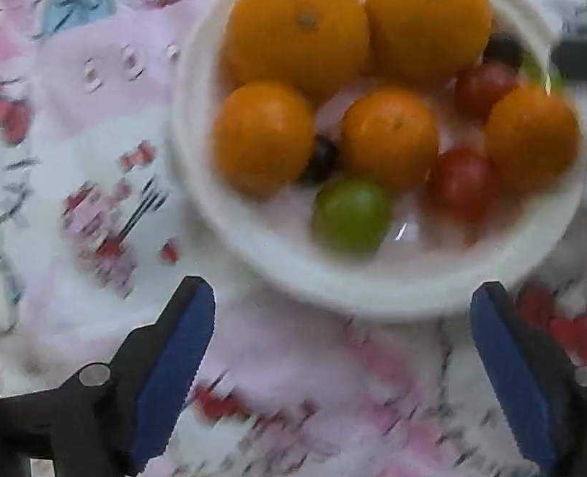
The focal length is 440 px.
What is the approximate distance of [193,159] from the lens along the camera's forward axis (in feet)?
0.582

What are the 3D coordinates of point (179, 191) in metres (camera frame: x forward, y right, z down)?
(0.190, -0.050, -0.019)

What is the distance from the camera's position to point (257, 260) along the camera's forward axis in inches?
6.61

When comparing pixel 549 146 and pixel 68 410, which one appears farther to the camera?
pixel 549 146

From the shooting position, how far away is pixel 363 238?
182mm

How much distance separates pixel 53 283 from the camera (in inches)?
7.08

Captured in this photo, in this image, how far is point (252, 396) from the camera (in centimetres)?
18.7

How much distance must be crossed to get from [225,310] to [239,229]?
41mm

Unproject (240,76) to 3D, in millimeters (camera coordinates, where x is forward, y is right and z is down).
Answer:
(188, -25, -71)

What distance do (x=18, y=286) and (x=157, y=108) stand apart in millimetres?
105

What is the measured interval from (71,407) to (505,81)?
210mm

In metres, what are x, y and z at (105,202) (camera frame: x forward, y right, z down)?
(0.187, -0.085, -0.014)

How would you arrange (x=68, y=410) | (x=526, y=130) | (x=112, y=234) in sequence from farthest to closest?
(x=112, y=234) > (x=526, y=130) > (x=68, y=410)

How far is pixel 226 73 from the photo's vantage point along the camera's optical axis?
19.4 cm

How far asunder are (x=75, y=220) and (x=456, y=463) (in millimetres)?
208

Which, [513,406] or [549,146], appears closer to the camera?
[513,406]

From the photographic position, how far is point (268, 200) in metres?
0.187

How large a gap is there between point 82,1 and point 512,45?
232 millimetres

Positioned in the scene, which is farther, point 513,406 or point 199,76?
point 199,76

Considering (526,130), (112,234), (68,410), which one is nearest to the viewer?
(68,410)

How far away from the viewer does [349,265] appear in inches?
7.13

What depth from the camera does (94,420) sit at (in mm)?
71

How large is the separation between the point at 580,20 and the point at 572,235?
0.427 feet
